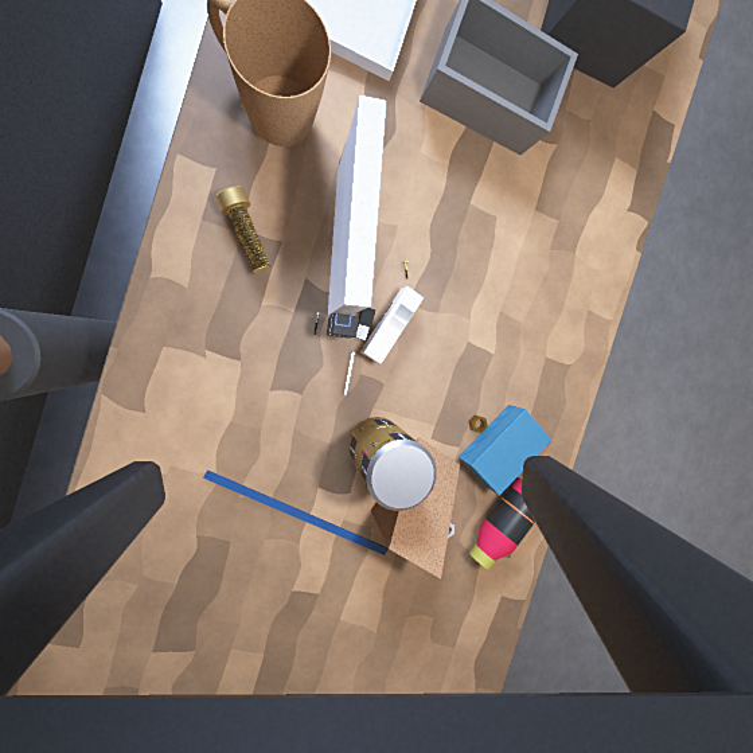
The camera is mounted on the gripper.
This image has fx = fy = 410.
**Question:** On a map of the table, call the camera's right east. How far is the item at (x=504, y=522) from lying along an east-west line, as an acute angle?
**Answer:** 50°.

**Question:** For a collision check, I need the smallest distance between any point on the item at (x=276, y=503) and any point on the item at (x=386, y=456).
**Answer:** 7.4 centimeters.

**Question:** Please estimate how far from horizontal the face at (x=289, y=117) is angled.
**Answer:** 86°.

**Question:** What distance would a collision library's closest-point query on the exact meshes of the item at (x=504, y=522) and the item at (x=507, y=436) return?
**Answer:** 1.4 centimeters.

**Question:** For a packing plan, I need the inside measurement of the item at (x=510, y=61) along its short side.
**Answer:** 7.5 centimeters.

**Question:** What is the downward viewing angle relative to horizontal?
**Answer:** 77°.

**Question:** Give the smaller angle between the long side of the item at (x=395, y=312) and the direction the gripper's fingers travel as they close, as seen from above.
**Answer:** 55°.

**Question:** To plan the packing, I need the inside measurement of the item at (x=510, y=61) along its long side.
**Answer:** 12.4 centimeters.

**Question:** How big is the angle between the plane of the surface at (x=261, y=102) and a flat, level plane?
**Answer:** 87°.

